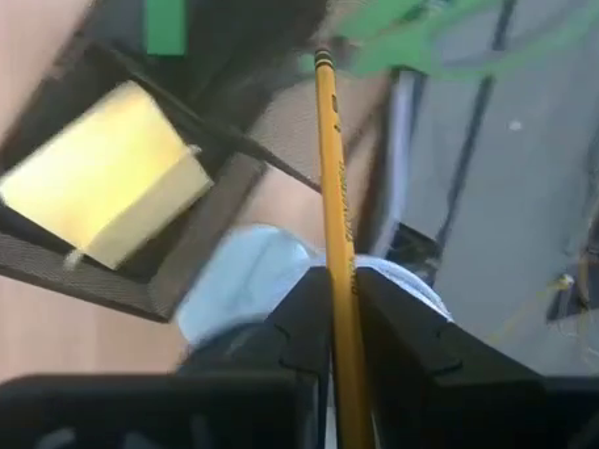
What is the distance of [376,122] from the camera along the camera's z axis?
30.1 centimetres

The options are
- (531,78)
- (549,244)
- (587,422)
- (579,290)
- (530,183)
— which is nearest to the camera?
(587,422)

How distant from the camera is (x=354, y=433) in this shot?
76 mm

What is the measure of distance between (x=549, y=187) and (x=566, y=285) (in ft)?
2.889

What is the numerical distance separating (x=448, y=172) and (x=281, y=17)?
157.3 cm

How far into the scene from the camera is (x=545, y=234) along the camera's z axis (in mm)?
2259

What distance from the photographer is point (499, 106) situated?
167.8 cm

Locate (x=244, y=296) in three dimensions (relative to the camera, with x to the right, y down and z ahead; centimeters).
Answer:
(-3.4, 4.4, 26.6)

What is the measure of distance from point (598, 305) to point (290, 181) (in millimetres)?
3468

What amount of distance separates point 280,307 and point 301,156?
21.6 centimetres

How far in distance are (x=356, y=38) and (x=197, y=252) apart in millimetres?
136

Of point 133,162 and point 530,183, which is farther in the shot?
point 530,183

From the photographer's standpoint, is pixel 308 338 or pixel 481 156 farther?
pixel 481 156

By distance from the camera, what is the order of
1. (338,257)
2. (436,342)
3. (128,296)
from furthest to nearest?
(128,296) > (338,257) > (436,342)

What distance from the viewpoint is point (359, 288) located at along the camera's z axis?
91 mm

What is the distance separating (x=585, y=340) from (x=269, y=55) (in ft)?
12.152

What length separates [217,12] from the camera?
21.7 cm

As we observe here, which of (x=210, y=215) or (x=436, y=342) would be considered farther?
(x=210, y=215)

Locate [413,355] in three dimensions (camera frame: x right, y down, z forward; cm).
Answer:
(1.7, 1.9, 6.4)

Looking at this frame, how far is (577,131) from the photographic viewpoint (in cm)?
204.0

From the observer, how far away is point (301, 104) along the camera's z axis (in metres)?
0.266

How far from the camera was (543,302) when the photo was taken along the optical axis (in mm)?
2559

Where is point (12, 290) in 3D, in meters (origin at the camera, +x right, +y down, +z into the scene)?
(-0.156, 0.036, 0.229)
